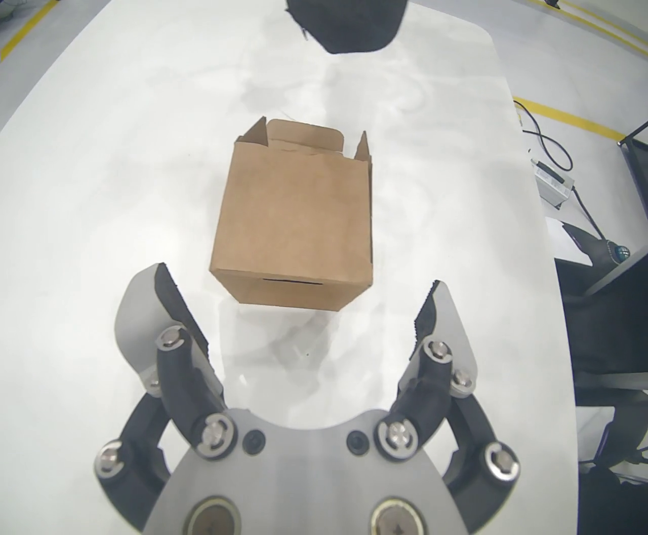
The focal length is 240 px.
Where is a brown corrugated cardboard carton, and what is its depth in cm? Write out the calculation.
Pixel: (293, 240)
Endpoints: (222, 205), (370, 227)
Size in pixels = sqrt((370 - 222)^2 + (227 - 205)^2) = 150 px
Real size: about 7.9 cm
Distance from the camera = focal length * real size / size in pixels = 240 * 7.9 / 150 = 12.6 cm
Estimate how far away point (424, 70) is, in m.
0.32
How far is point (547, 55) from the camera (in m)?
1.44
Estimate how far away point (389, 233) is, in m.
0.23
